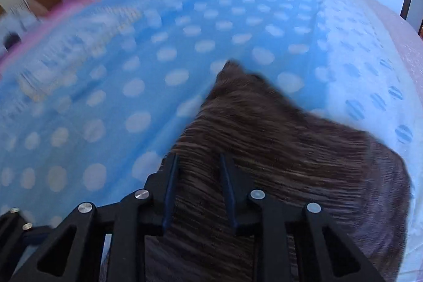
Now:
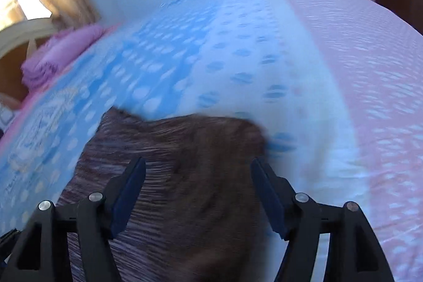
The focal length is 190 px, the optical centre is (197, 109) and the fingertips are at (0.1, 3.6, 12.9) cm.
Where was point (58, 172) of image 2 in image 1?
[102, 126]
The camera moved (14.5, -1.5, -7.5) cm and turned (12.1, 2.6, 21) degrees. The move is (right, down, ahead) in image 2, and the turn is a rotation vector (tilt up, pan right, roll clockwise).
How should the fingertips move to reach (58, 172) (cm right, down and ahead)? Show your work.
Same point in image 1: (102, 126)
Lens distortion: too large to triangulate
Depth by eye: about 24.1 cm
Right of the camera: about -23.1 cm
Down from the camera: about 10.5 cm
Offset = (right, down, depth) - fingertips = (-23.1, 10.5, 24.1) - (0.1, 3.6, 12.9) = (-23.2, 6.9, 11.2) cm
Between the fingers? no
